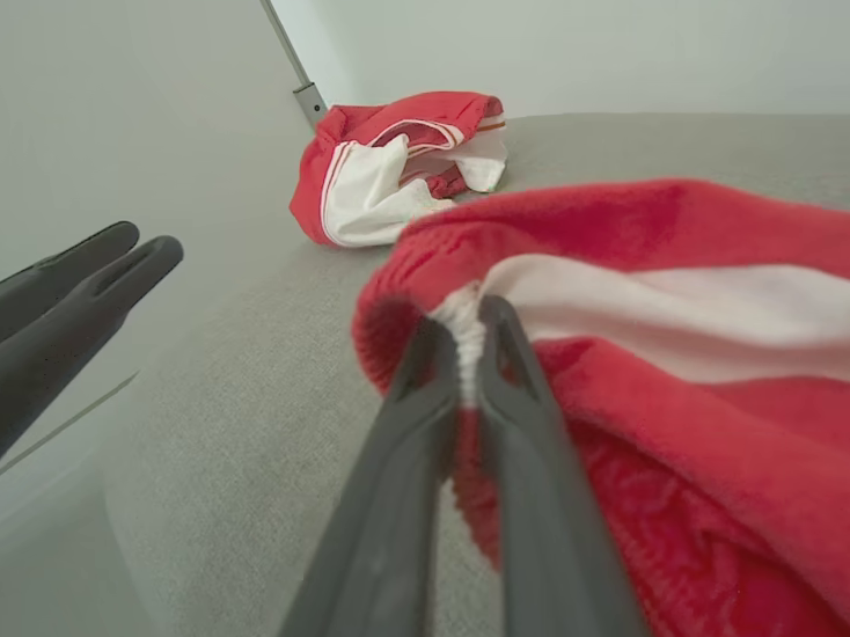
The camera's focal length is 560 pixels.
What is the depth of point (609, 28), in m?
0.65
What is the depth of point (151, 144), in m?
0.93
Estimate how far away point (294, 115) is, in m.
1.09
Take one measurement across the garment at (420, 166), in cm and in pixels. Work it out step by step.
Real span ≈ 17.3 cm
Edges: (298, 185), (505, 153)
Span in the image = √((505 - 298)² + (185 - 153)²) = 209 px
